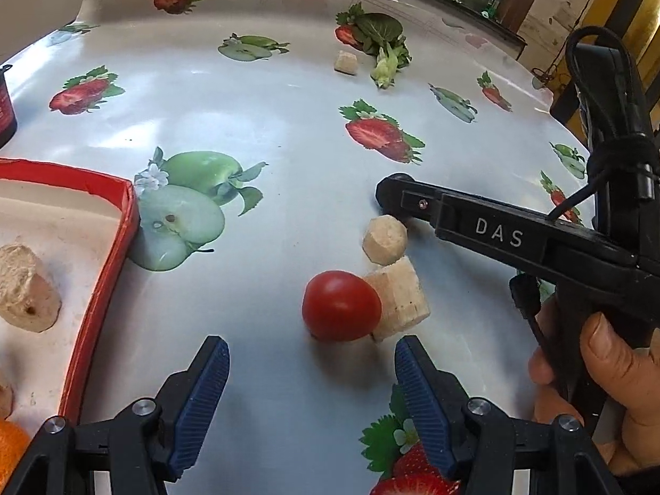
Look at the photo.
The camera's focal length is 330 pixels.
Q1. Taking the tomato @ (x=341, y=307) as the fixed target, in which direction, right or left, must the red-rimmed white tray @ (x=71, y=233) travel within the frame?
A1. right

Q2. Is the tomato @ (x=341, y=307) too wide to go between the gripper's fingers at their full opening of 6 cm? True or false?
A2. False

